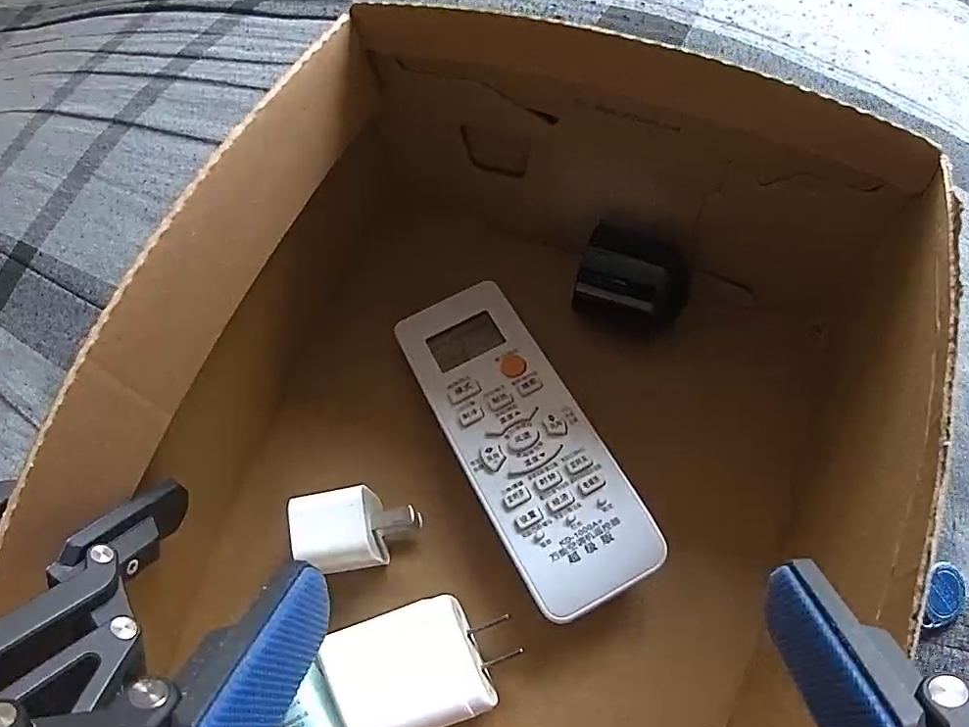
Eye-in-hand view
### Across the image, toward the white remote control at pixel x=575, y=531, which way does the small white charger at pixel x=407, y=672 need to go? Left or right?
Right

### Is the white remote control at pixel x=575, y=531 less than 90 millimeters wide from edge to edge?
Yes

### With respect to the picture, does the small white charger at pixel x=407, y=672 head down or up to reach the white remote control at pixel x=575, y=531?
Up

